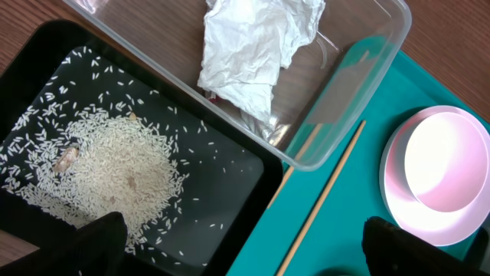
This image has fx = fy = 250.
Which way, right or left, should you tell someone standing behind the camera and facing the same way to turn so the plate @ column 442, row 228 is straight ahead? right
To slide the plate @ column 442, row 228 away from the centre of the photo, which side of it should I push, left or right? left
